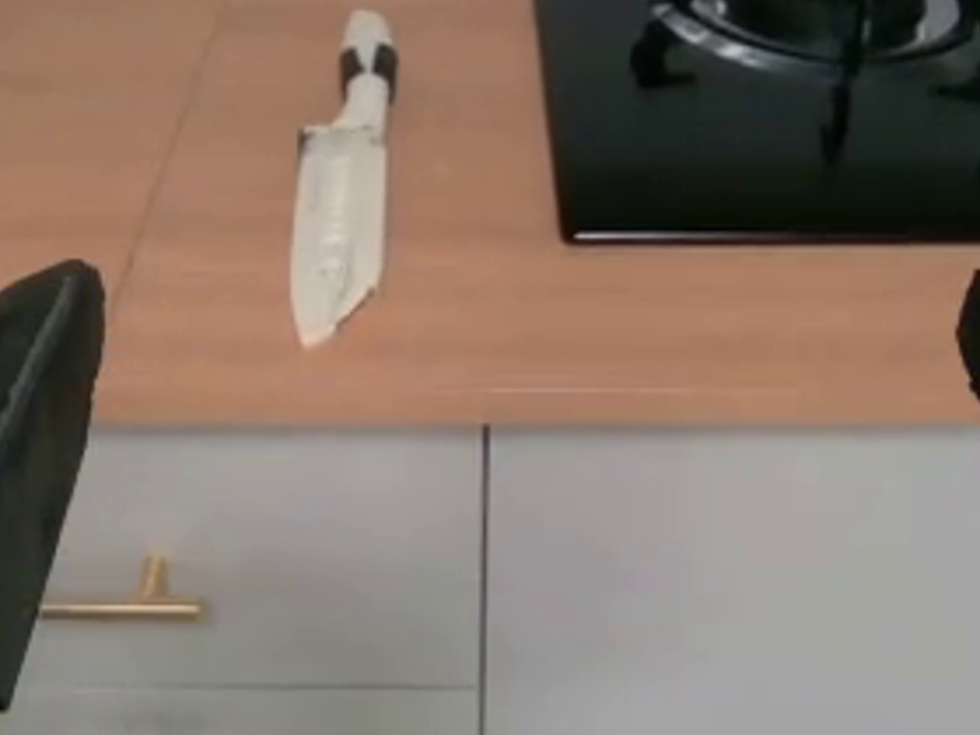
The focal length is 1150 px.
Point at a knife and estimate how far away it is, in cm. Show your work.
Position in the image: (341, 148)
Opposite edges: (300, 175), (384, 181)
Span in the image = √((384 - 300)² + (181 - 175)²) = 84 px
Actual span ≈ 3.6 cm
Depth = focal length · actual span / span in the image = 1150 · 3.6 / 84 = 49.3 cm
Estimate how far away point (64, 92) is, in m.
0.589
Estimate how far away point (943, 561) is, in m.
0.492
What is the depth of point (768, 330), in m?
0.437
